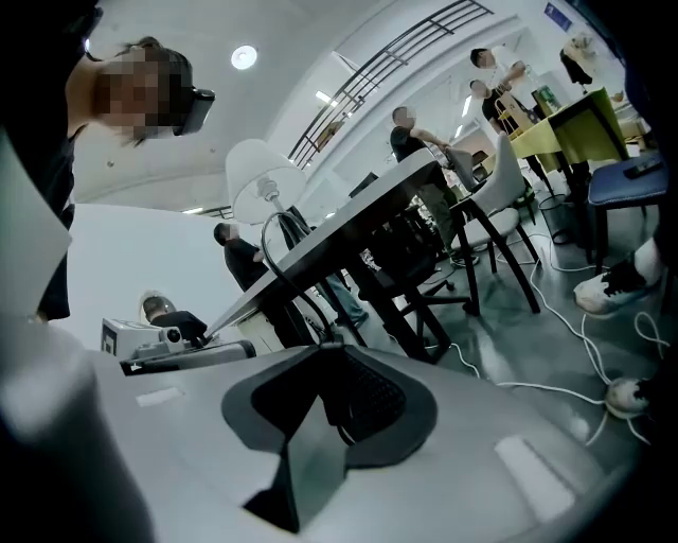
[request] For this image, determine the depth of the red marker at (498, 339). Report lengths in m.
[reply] no red marker in view
